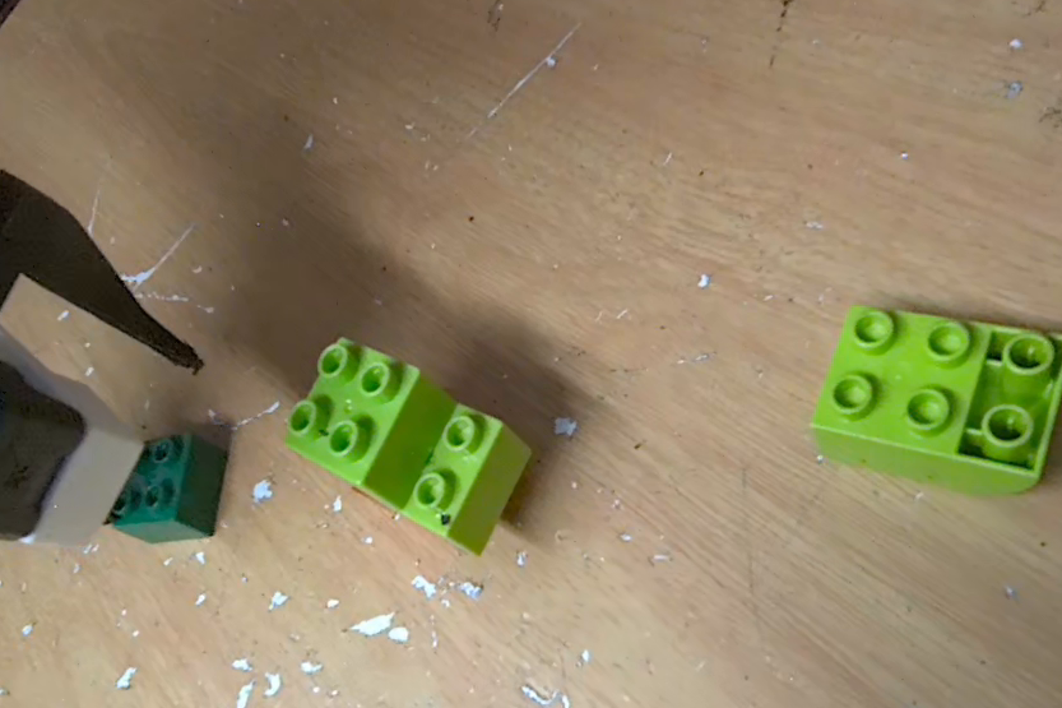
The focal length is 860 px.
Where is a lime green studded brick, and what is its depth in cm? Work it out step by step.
Pixel: (482, 458)
Endpoints: (440, 534), (498, 422)
Apparent size = sqrt((498 - 440)^2 + (534 - 422)^2) = 126 px
True size ≈ 3.1 cm
Distance from the camera = focal length * true size / apparent size = 860 * 3.1 / 126 = 21.2 cm
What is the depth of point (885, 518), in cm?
20.7
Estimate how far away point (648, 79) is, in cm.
29.3
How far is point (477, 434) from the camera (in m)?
0.222
